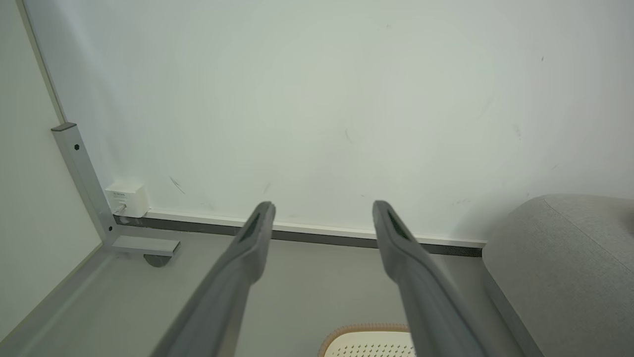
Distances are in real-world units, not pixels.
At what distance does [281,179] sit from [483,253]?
0.61 meters

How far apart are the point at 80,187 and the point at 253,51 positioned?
50.5cm

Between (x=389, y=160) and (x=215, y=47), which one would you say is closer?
(x=215, y=47)

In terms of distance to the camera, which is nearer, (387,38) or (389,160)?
(387,38)

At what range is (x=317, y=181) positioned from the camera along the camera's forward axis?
0.70 meters

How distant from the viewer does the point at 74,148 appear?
503 mm

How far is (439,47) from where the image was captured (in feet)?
1.70

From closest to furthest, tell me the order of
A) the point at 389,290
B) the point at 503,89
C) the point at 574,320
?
the point at 574,320
the point at 503,89
the point at 389,290

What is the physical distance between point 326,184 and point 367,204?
143 millimetres

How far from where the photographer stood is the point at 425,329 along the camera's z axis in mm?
61

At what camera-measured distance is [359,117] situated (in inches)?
23.69

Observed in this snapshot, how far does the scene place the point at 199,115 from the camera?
2.002 feet

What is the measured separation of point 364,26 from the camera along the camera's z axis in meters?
0.50

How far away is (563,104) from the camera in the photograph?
565mm

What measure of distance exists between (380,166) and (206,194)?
1.706 feet

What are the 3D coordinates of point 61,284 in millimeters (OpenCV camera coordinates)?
(-569, 214, 506)

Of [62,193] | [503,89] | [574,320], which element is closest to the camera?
[574,320]

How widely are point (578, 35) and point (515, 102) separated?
0.18m

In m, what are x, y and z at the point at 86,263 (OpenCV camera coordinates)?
(-0.575, 0.187, 0.580)

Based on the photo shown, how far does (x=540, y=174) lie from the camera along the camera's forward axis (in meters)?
0.67

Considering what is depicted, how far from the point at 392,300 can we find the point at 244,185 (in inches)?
20.81

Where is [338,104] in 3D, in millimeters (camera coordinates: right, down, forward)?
(53, -205, 587)

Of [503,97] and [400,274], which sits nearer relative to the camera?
[400,274]
